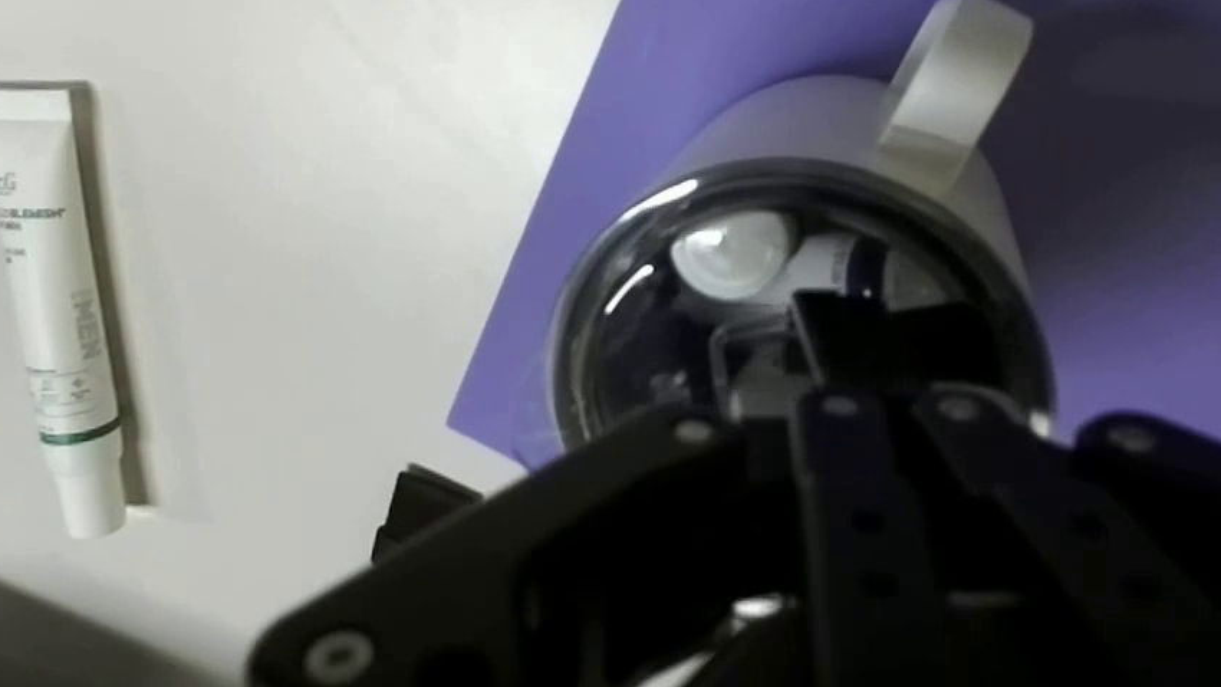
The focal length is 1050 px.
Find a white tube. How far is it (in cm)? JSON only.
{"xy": [23, 115], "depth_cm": 31.1}
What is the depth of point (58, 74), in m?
0.313
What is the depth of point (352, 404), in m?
0.324
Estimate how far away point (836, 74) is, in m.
0.257
